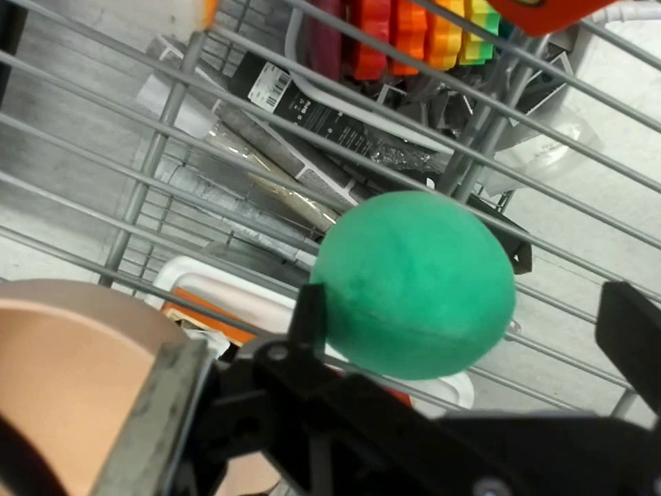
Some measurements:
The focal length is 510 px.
lens-to-pink pot at pixel column 51, row 366 distance (mm)	171
depth difference (pixel column 345, row 140 farther than pixel column 403, row 300) (mm)	488
distance from camera to pixel column 443, row 284 (mm)	157
pixel column 309, row 470 z distance from camera (mm)	106
pixel column 297, row 206 z distance from camera (mm)	774
pixel column 328, row 65 distance from viewpoint (mm)	548
pixel column 392, row 306 camera range (mm)	156
